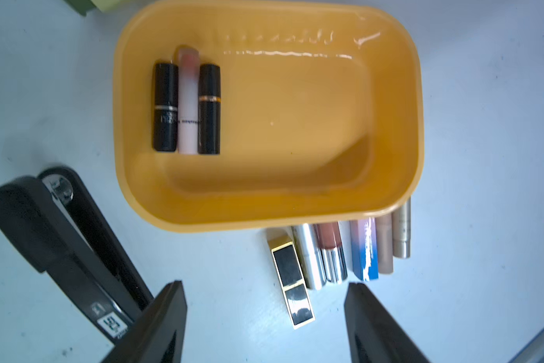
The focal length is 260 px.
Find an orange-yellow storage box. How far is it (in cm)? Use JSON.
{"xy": [294, 128], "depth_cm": 27.1}
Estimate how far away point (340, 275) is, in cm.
26.1
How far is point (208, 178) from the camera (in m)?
0.256
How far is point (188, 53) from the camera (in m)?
0.238
